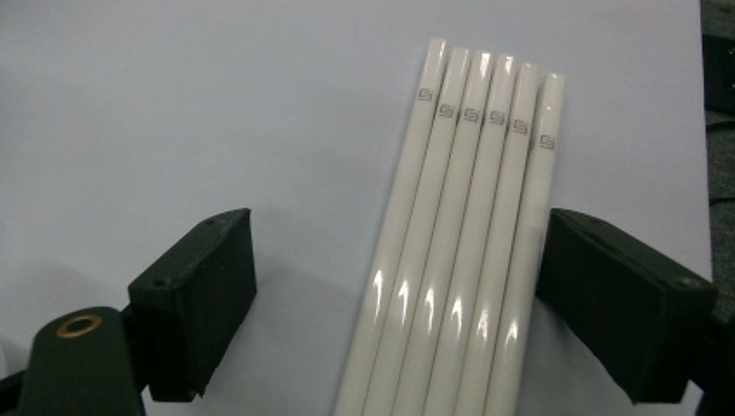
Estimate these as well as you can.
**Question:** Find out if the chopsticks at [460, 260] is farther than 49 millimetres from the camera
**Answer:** Yes.

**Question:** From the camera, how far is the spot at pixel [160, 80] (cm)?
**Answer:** 14

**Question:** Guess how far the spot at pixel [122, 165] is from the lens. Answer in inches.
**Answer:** 5

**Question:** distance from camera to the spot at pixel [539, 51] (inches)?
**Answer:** 6

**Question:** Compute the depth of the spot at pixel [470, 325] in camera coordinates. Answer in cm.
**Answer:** 9

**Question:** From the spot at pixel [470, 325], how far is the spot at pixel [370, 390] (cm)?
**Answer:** 3

